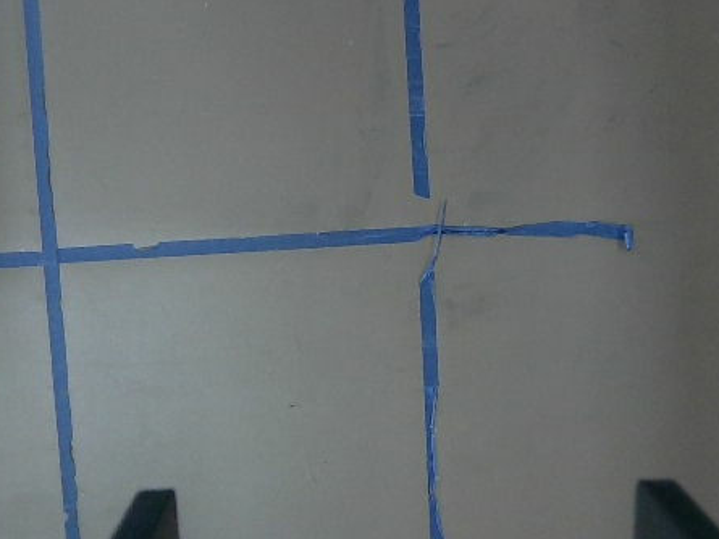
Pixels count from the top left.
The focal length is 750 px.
**Question:** Camera distance of pixel [251, 346] (millimetres)? Number only.
**Answer:** 494

**Question:** What's the depth to pixel [456, 357] (millimetres)? Number only.
**Answer:** 496

**Question:** How far do you reckon pixel [193, 262] is from pixel [115, 188] (millimetres)? Number only.
**Answer:** 69

